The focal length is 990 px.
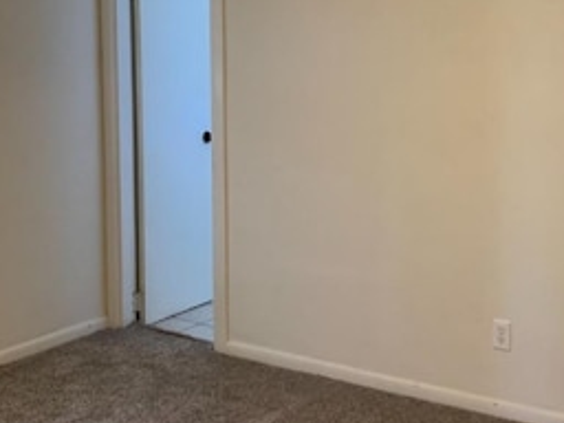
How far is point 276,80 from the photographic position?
4140 millimetres

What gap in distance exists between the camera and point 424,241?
388 centimetres

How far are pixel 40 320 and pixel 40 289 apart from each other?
14 centimetres

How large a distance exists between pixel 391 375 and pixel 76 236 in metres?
1.63

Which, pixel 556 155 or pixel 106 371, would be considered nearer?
pixel 556 155

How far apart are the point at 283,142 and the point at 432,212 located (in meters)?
0.73

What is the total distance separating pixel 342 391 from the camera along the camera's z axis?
4.07 meters

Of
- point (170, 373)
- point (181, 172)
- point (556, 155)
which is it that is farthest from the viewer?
point (181, 172)

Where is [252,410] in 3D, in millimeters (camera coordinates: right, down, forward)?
(-116, 761, 3872)

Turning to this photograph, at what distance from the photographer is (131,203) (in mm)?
4835

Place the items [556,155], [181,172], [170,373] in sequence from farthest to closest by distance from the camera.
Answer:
[181,172]
[170,373]
[556,155]

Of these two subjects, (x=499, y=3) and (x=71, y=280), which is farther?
(x=71, y=280)

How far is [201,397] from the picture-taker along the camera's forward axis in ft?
13.1

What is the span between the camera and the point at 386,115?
3.88 metres

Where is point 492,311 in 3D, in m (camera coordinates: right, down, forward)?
(0.78, 0.37, 3.78)

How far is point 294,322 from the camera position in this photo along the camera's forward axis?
4301mm

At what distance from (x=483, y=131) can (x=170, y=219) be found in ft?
6.29

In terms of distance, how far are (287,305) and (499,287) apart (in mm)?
970

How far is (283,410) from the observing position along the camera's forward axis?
12.7 feet

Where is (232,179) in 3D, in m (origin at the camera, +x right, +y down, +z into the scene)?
(-0.22, -0.14, 4.35)

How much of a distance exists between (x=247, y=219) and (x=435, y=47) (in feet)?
3.82

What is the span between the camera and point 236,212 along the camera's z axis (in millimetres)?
4379
